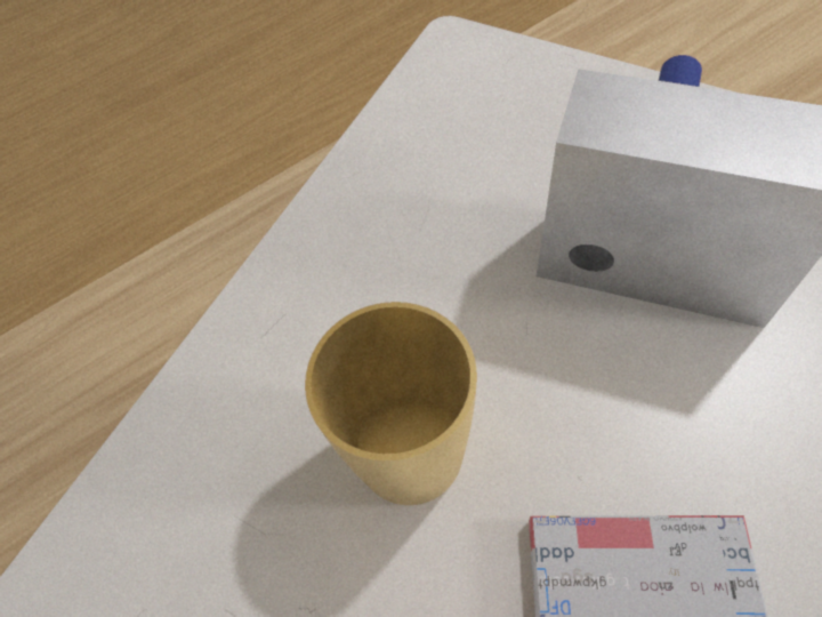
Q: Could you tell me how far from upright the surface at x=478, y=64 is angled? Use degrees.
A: 90 deg.
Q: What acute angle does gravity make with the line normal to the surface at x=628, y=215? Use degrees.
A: 90 deg.
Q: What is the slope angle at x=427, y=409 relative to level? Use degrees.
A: 0 deg.
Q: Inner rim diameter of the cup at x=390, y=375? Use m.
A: 0.043 meters.
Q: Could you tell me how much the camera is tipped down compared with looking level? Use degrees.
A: 59 deg.
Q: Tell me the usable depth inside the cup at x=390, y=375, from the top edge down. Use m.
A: 0.057 meters.
